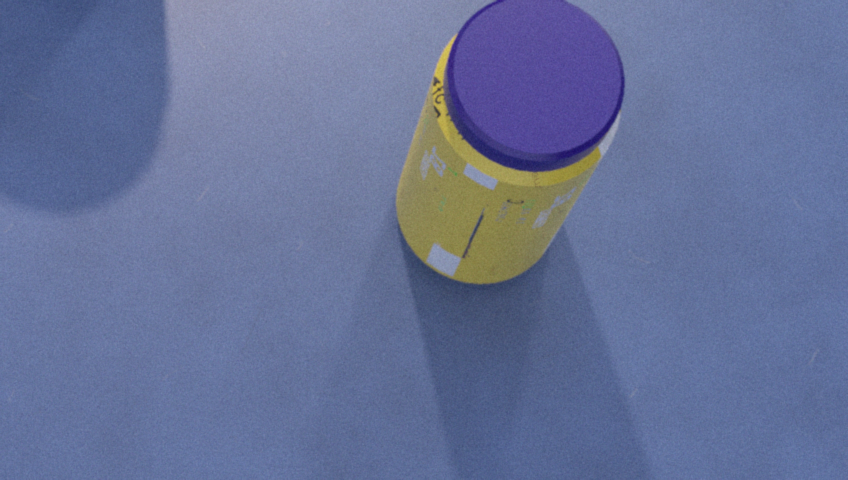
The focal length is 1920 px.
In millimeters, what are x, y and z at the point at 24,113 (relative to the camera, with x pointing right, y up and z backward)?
(-163, 52, -783)

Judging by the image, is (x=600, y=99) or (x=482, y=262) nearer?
(x=600, y=99)

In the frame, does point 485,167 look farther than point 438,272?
No

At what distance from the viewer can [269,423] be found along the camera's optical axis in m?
0.757

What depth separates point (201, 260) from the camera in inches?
30.46

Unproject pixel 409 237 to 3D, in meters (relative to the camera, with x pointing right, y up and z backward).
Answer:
(-0.006, 0.001, -0.773)

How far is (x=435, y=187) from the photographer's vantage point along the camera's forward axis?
27.88 inches

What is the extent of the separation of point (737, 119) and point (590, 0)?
0.082 meters

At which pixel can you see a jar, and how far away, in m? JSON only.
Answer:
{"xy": [508, 137], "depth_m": 0.648}

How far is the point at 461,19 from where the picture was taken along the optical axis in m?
0.820

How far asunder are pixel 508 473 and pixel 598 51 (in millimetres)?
189

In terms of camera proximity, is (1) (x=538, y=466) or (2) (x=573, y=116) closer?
(2) (x=573, y=116)

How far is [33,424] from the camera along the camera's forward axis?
0.745 metres

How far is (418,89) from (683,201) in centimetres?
12.1

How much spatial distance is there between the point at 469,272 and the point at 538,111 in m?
0.128

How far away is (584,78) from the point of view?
65.8 cm

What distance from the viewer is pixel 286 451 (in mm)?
754

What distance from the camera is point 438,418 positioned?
0.766 meters
